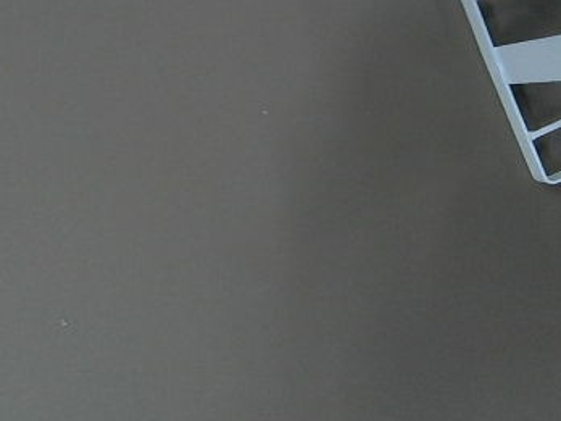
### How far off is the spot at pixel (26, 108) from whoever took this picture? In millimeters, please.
372 millimeters

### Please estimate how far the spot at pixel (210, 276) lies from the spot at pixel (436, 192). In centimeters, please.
12.6 centimeters

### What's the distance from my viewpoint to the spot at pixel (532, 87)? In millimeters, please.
398 millimeters

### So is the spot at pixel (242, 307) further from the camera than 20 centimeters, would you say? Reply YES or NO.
YES

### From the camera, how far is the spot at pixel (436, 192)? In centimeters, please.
40.0 centimeters

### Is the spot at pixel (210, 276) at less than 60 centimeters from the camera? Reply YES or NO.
YES

